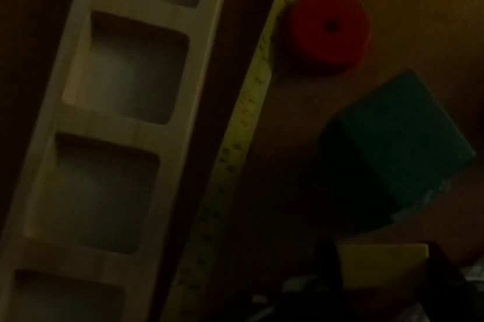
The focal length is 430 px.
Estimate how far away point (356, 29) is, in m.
0.188
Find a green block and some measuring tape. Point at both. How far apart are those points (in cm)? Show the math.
Green block: pixel (393, 144), depth ≈ 12.5 cm
Measuring tape: pixel (180, 314), depth ≈ 16.5 cm
Offset in the image plane ≈ 9.4 cm
Depth offset = 16.5 − 12.5 = 4.0 cm
Total distance = √(offset in the image plane² + depth offset²) = √(9.4² + 4.0²) = 10.2 cm
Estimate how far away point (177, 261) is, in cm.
16.9
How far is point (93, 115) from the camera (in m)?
0.161
